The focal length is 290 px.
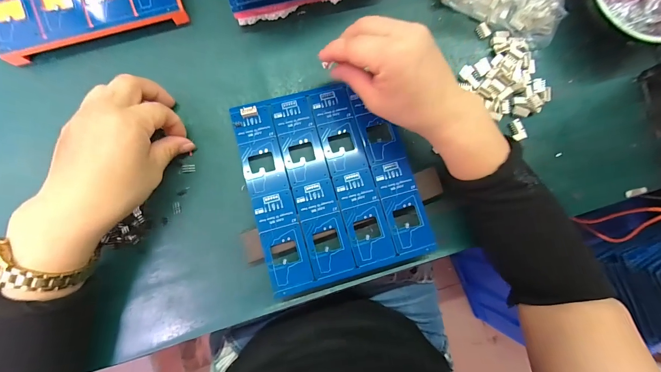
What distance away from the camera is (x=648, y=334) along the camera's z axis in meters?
0.554

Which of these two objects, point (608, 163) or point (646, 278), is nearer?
point (608, 163)

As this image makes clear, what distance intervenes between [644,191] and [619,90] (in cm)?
12.1

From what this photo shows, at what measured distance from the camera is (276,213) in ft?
0.909

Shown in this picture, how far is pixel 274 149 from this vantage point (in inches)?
11.33

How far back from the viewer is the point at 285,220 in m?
0.276

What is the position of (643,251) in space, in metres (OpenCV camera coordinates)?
(0.579, 0.121, 0.540)

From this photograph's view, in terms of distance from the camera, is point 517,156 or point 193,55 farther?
point 193,55

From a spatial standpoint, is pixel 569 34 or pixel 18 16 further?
pixel 569 34

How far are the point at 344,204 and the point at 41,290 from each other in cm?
23.2

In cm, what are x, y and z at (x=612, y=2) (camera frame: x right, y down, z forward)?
(32.7, -21.2, 33.7)

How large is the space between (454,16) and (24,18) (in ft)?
1.390

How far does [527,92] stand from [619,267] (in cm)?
47.8

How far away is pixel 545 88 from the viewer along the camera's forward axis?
0.321 meters

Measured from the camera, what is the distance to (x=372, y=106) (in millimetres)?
247

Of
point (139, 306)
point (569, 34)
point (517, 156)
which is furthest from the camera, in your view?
point (569, 34)

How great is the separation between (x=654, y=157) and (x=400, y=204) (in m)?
0.323

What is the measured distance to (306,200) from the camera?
0.920 feet

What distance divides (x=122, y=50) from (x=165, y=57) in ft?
0.127

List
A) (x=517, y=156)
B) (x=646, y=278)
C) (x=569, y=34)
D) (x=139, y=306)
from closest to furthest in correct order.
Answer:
(x=517, y=156), (x=139, y=306), (x=569, y=34), (x=646, y=278)

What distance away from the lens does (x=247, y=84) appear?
0.301 metres

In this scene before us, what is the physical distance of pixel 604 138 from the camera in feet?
1.106

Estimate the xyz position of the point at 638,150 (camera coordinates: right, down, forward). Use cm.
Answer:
(35.3, -4.1, 33.5)
